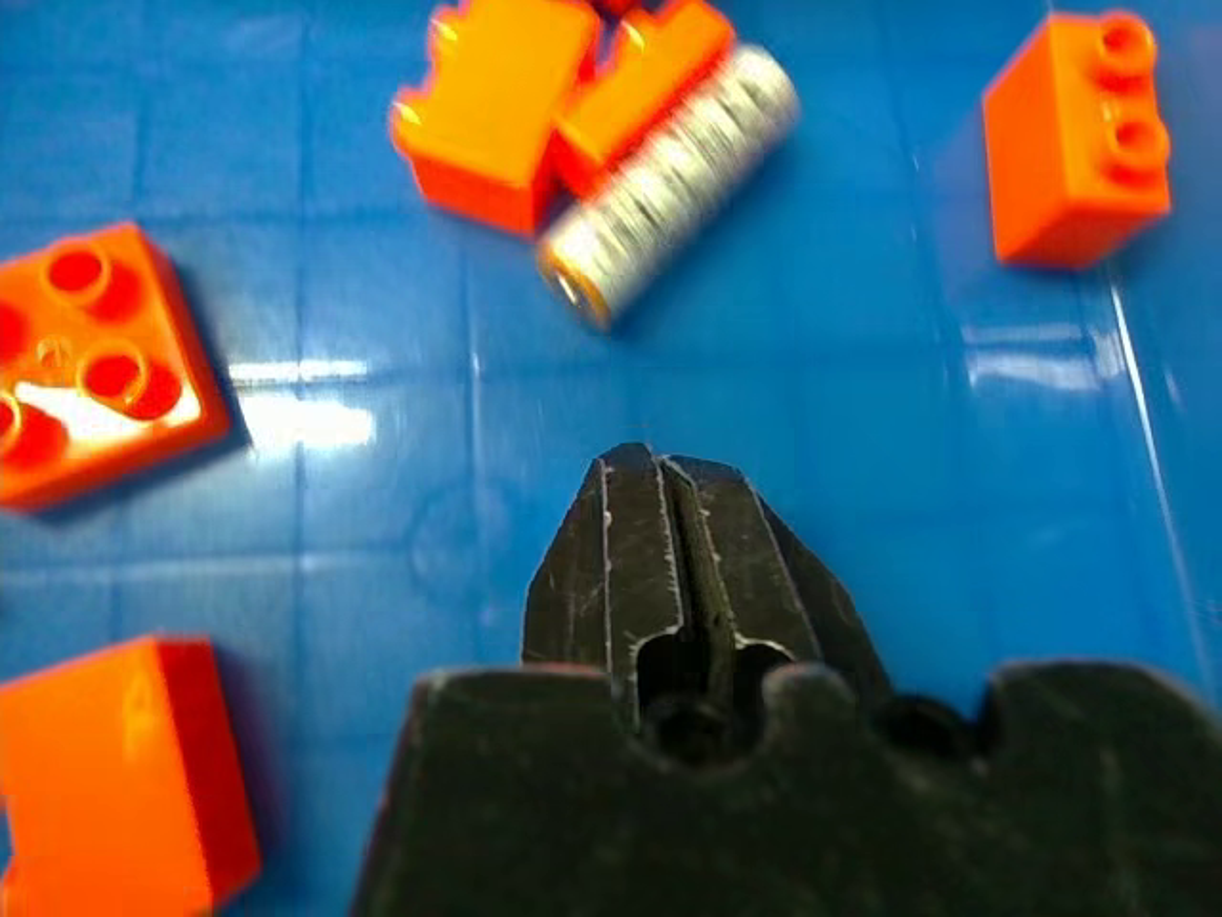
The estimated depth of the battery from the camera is 4 inches.
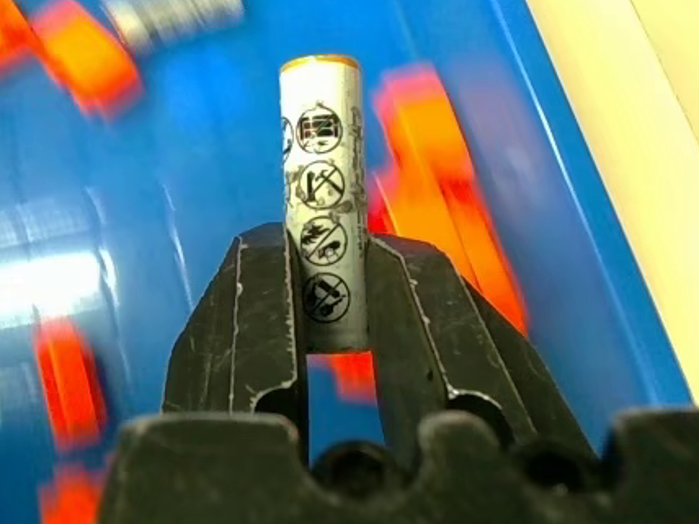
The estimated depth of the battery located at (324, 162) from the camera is 4 inches.
